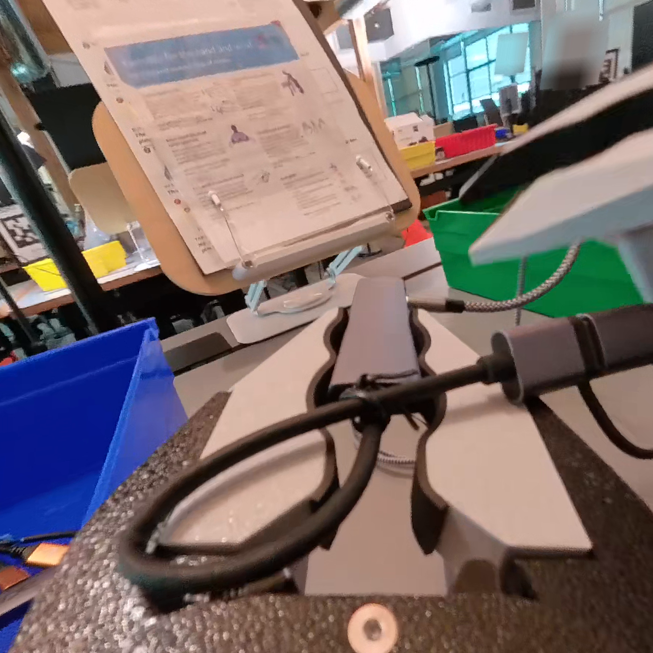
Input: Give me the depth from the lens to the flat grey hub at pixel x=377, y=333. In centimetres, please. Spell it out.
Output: twelve centimetres
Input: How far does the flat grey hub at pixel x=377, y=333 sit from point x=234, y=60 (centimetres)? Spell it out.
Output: fifty-three centimetres
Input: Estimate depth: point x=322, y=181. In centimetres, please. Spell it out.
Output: fifty-two centimetres
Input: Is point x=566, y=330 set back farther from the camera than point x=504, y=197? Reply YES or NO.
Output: NO
